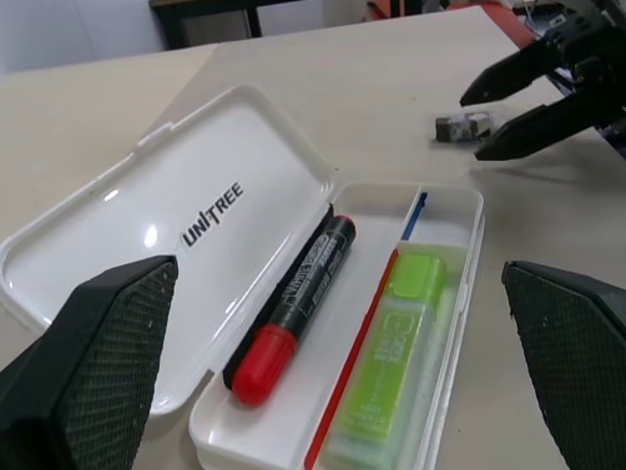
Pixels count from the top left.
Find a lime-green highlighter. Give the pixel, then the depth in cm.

(390, 352), 19.9 cm

